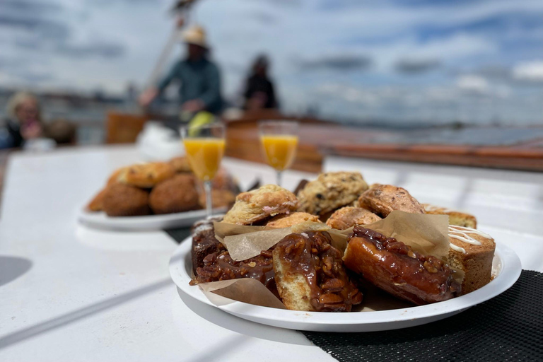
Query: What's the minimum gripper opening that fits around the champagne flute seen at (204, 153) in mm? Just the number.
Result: 58
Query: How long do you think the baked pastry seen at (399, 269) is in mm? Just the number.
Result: 100
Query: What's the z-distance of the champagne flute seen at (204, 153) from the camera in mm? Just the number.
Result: 672
